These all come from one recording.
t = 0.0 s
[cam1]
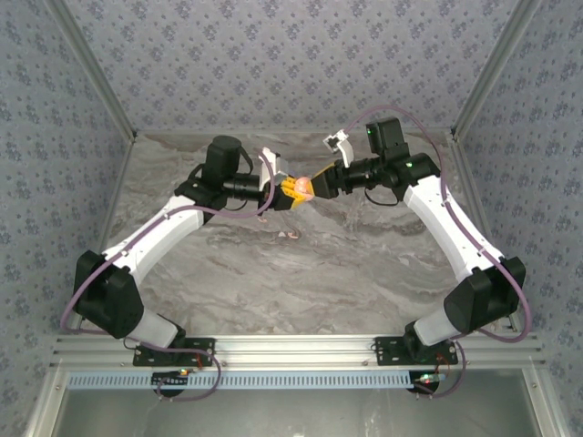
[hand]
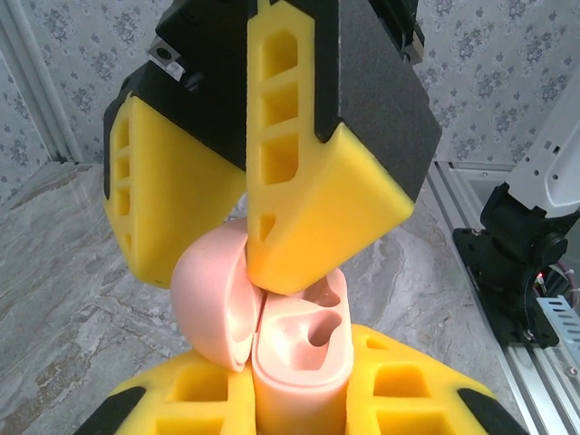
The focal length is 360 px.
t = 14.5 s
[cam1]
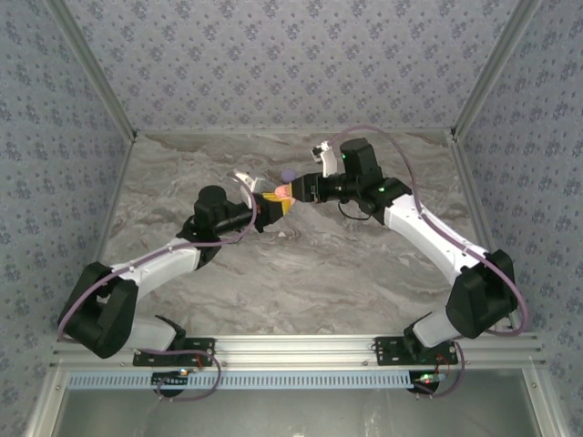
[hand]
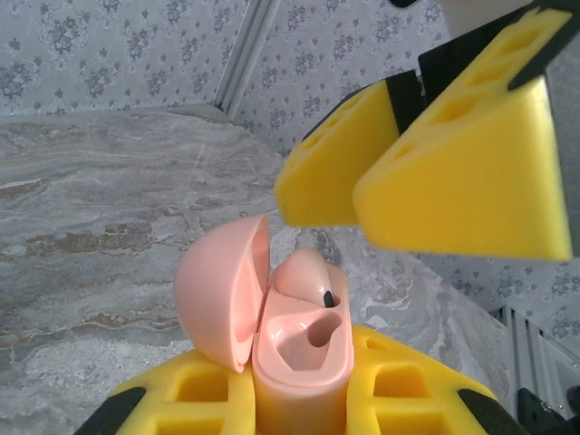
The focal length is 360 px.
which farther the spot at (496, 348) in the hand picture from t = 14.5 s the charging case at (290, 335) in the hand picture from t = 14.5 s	The spot at (496, 348) in the hand picture from t = 14.5 s.
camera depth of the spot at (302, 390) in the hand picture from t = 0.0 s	6 centimeters.
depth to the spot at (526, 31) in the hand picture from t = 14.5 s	8 centimeters.
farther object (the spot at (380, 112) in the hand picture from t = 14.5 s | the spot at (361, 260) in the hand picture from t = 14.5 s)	The spot at (361, 260) in the hand picture from t = 14.5 s.
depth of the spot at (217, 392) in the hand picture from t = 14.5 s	7 centimeters.
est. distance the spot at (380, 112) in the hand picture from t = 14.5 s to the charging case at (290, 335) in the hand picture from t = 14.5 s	9 centimeters.
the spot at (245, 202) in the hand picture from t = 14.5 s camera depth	54 centimeters.
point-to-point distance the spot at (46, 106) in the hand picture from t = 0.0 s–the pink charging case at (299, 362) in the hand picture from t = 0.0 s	80 centimeters.
